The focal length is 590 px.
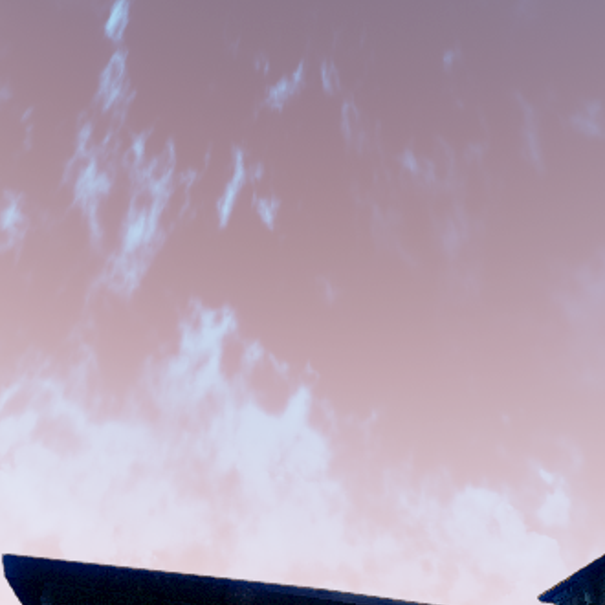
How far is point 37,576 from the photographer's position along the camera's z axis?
279cm

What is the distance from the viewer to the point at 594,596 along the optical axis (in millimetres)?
11977

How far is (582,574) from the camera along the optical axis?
12117 millimetres

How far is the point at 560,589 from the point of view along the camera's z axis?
41.6 feet

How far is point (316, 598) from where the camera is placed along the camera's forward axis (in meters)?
3.01

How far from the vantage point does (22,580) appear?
2862 millimetres

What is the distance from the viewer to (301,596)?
118 inches

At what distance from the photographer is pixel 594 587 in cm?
1205

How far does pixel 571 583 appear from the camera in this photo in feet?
41.0
